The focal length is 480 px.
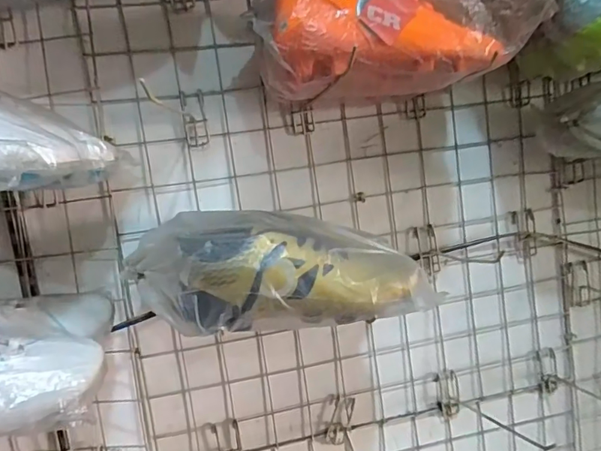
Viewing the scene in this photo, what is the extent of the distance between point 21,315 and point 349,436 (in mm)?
434

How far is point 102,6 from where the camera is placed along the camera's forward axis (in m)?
0.54

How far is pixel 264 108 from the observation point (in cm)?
59.2

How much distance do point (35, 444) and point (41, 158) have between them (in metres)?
0.40

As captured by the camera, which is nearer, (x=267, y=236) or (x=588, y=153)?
(x=267, y=236)

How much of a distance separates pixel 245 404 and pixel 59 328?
261mm

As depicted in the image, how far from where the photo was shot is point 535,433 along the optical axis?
71.0cm

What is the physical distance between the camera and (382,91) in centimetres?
55.9

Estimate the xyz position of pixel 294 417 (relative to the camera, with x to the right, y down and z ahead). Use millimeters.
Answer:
(-9, 256, 630)

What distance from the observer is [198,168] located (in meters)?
0.58

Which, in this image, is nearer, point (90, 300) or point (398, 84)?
point (90, 300)

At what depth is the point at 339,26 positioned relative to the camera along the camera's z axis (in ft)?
1.41

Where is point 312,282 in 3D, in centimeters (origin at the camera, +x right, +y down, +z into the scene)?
(1.1, 5.2, 43.5)

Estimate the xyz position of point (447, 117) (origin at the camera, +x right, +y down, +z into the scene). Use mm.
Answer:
(194, -143, 641)

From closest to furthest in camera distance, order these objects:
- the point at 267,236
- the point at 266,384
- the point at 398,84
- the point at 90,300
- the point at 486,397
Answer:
the point at 267,236 < the point at 90,300 < the point at 398,84 < the point at 266,384 < the point at 486,397

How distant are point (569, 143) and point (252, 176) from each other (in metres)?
0.38

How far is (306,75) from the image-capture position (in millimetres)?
445

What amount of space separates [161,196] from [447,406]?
0.48 m

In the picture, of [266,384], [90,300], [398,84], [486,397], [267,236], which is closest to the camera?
[267,236]

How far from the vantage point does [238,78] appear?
58.1cm

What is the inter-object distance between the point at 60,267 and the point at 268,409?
31.5 centimetres

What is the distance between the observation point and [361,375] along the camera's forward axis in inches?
25.36

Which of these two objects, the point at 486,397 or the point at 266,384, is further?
the point at 486,397
